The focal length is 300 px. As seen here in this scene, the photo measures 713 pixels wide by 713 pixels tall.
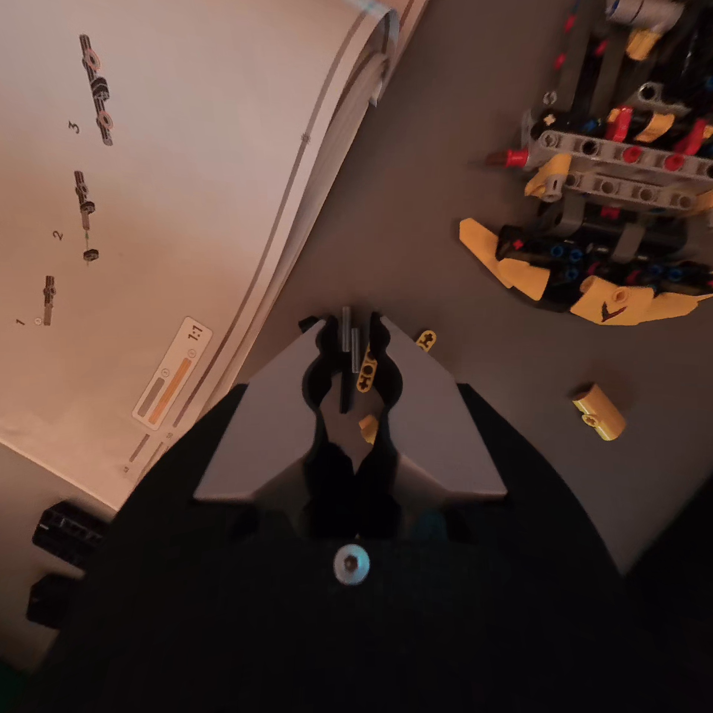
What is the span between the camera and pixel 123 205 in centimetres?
15.2

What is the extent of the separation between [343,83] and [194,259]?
4.08 inches

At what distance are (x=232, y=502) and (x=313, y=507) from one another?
10.5cm

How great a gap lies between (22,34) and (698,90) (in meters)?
0.275

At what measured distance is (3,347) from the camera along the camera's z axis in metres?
0.166

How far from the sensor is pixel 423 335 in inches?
5.93

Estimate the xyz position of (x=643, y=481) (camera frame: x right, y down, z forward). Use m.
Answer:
(0.145, 0.063, 0.151)

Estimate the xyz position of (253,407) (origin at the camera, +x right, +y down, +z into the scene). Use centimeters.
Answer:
(-3.0, 1.5, 8.7)

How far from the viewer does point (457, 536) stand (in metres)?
0.061

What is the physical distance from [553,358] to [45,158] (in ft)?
0.903

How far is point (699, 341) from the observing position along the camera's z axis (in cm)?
14.5

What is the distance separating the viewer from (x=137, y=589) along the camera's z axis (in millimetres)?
50

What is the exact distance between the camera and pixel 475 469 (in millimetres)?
69

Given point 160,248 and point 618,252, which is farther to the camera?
point 160,248

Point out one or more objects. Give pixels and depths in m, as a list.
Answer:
- yellow connector (599, 412): 0.144 m
- yellow beam (366, 372): 0.154 m
- open manual (173, 193): 0.145 m
- partly built model (617, 193): 0.128 m
- grey desk (482, 347): 0.153 m

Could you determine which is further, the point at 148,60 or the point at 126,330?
the point at 126,330

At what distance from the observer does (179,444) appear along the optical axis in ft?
0.248
